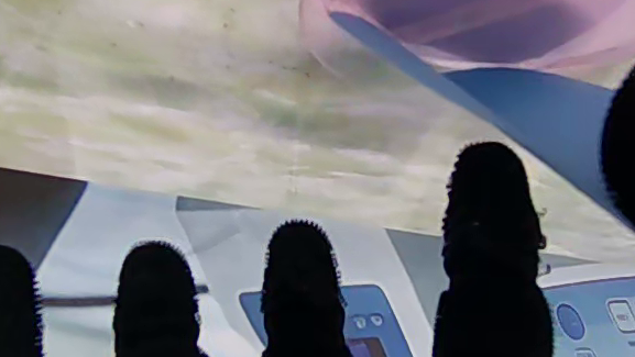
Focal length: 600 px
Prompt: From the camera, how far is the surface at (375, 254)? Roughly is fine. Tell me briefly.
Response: 18 inches, roughly.

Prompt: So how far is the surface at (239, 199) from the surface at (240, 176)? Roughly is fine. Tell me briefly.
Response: Somewhere around 2 inches.

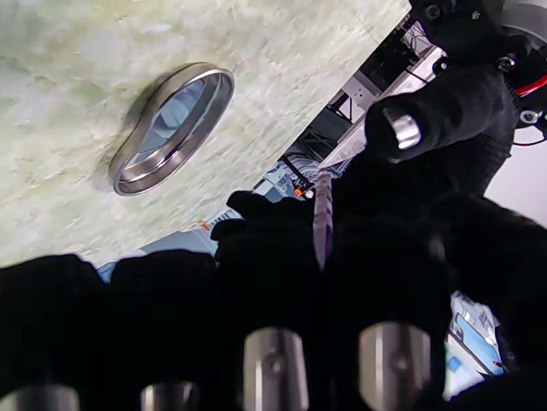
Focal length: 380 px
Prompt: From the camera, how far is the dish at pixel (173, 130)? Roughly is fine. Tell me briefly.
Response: 18 inches, roughly.

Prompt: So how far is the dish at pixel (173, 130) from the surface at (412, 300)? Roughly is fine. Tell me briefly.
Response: Somewhere around 17 inches.

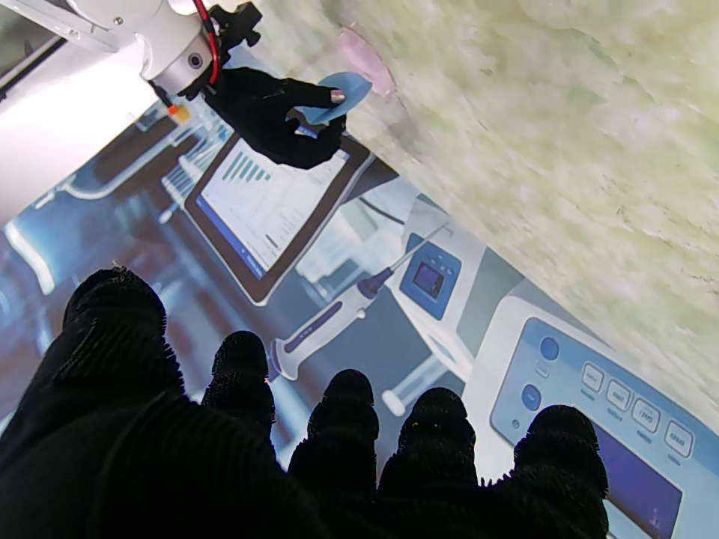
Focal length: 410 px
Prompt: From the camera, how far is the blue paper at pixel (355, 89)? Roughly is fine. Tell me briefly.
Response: 16 inches, roughly.

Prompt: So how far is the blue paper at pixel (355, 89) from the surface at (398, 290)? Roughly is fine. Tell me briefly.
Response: Somewhere around 14 inches.

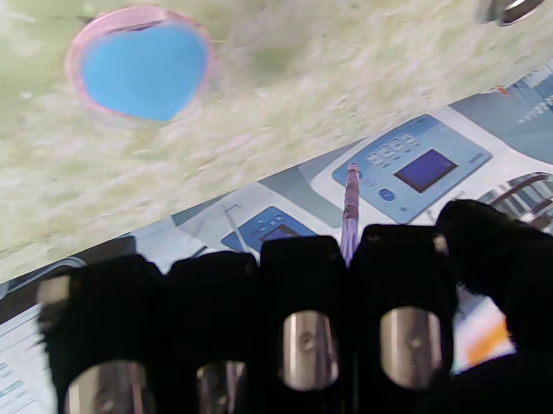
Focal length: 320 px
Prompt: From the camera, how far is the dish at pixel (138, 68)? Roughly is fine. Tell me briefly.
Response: 8 inches, roughly.

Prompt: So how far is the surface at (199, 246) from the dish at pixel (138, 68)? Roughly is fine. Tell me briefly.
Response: Somewhere around 13 inches.

